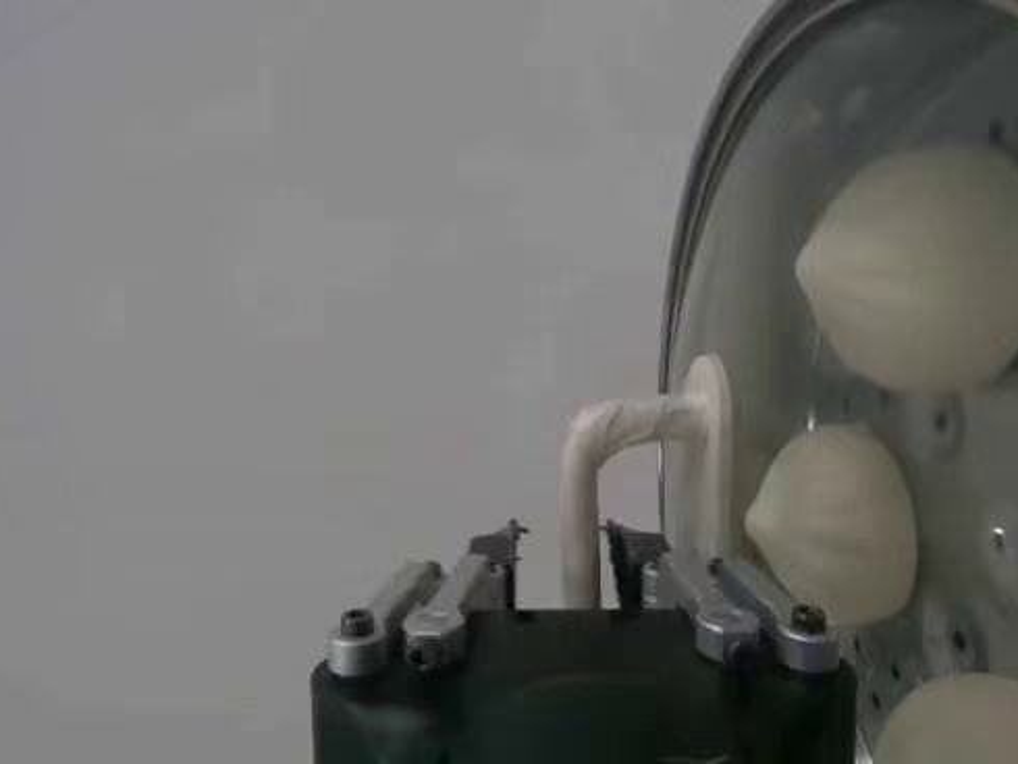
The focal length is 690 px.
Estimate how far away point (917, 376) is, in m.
0.203
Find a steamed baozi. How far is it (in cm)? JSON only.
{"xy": [919, 266], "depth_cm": 18.2}
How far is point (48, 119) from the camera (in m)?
0.466
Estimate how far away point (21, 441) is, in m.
0.458
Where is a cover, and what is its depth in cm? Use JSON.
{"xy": [742, 250], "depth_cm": 26.6}
